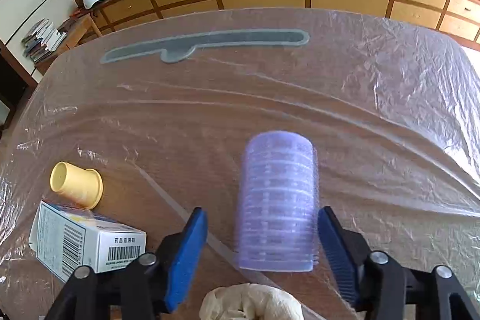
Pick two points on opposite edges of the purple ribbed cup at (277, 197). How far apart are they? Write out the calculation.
Real span ≈ 7.2 cm
Edge pixels: (275, 272), (279, 130)
Span in the image = √((279 − 275)² + (272 − 130)²) = 142 px
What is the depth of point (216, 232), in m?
0.140
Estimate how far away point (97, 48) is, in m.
0.266
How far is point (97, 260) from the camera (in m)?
0.091
